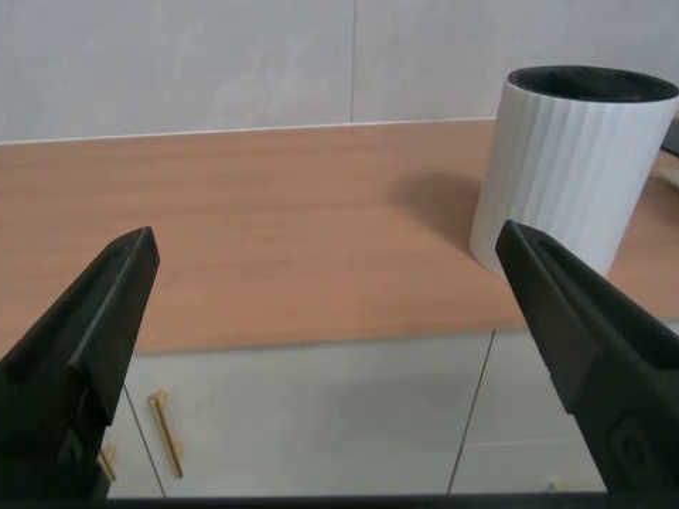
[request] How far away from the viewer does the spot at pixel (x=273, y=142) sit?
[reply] 85.7 cm, roughly.
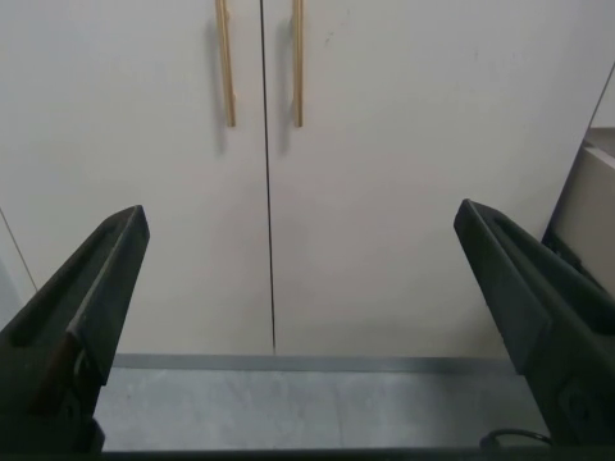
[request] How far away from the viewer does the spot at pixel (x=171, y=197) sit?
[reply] 58.7 cm, roughly.
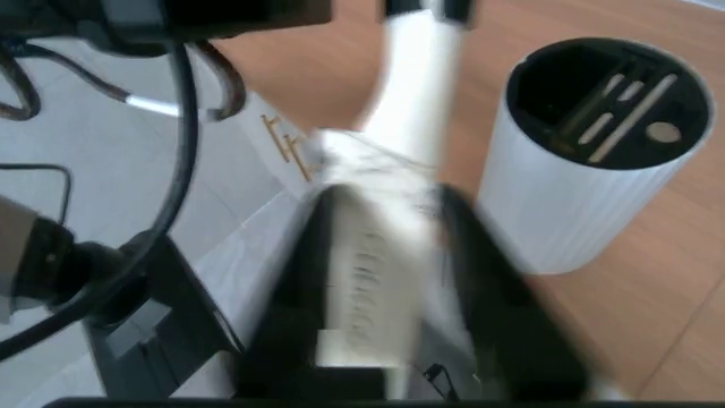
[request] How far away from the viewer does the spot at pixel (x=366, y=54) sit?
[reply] 72.3 cm, roughly.
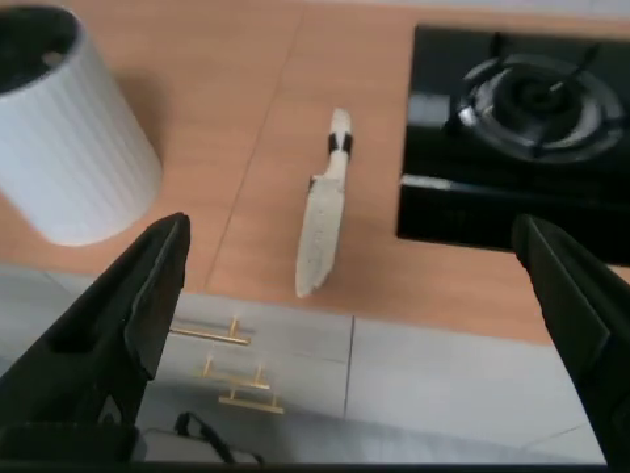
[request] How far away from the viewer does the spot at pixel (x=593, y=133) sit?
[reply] 54.1 cm, roughly.
